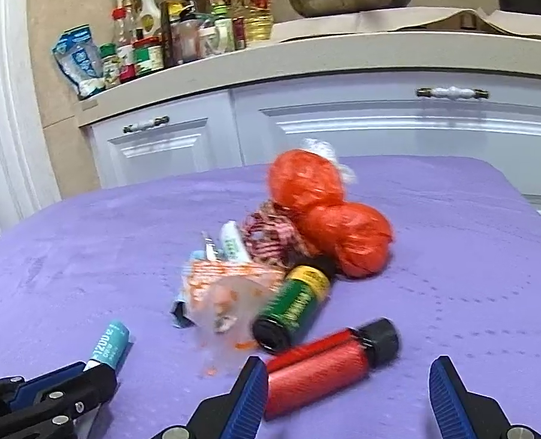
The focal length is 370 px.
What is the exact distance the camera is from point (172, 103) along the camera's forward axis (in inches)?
28.18

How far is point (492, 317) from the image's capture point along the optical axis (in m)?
0.164

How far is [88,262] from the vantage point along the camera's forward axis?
0.336 m

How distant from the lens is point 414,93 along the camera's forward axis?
55.4 cm

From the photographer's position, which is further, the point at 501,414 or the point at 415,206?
the point at 415,206

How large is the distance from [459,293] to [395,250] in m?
0.063

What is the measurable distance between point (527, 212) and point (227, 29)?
0.809 meters

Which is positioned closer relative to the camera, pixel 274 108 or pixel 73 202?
pixel 73 202

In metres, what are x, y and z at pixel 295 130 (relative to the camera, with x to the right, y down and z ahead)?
(0.042, -0.165, 0.669)

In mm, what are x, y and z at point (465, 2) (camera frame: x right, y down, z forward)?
(537, -693, 871)

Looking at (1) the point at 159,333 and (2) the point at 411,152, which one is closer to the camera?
(1) the point at 159,333

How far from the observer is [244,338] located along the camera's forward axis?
0.600 ft

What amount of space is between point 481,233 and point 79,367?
0.284 m

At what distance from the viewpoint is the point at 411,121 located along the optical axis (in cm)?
58.2

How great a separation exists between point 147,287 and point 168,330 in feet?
0.206

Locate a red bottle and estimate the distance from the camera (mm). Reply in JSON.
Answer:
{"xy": [328, 365], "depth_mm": 143}

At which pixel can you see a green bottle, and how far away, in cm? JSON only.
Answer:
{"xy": [295, 306], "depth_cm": 18.2}

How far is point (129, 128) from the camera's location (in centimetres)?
75.2

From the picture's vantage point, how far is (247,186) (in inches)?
17.17
